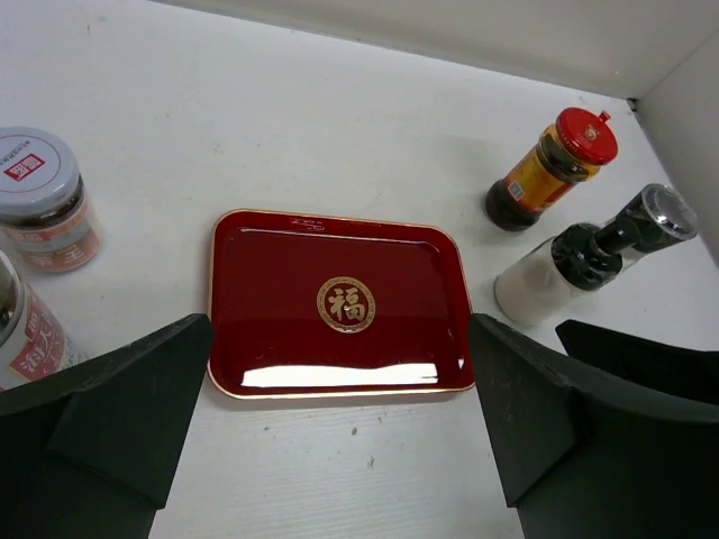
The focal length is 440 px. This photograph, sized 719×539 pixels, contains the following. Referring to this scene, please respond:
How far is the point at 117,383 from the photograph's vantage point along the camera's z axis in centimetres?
9.2

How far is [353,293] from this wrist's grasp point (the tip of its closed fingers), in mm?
257

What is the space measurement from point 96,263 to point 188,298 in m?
0.077

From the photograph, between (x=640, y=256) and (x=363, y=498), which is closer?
(x=363, y=498)

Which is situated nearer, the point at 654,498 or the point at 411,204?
the point at 654,498

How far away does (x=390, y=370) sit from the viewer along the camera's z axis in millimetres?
385

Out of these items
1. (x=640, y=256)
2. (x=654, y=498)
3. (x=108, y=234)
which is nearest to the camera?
(x=654, y=498)

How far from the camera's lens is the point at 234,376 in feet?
1.112

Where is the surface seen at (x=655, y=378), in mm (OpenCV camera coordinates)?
(163, 55, 232)

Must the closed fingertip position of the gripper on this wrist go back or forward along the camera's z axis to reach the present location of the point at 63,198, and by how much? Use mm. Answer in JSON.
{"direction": "forward", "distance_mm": 126}

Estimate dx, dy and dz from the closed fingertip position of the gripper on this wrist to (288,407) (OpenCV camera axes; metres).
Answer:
(-0.045, 0.088, 0.197)

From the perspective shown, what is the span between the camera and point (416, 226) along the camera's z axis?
441mm

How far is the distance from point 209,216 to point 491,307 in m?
0.293

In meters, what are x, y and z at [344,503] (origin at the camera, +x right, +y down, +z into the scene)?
(-0.005, 0.172, 0.328)

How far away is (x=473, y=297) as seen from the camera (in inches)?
17.76

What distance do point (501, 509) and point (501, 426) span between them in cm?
30.3

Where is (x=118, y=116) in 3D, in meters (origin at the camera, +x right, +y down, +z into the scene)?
(-0.223, -0.153, 0.416)

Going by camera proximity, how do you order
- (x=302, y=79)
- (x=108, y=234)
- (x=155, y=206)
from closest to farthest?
(x=108, y=234)
(x=155, y=206)
(x=302, y=79)

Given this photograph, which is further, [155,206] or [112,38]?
[112,38]

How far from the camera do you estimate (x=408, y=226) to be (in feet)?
1.440

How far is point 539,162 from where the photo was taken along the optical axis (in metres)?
0.435

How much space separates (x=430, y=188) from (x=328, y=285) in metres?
0.186

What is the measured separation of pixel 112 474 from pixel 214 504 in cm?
24.7

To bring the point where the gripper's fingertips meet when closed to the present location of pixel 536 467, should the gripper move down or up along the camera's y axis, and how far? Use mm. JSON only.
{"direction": "down", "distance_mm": 26}

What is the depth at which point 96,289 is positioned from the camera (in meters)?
0.341

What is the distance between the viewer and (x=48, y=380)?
89 millimetres

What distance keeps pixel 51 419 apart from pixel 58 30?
51.9cm
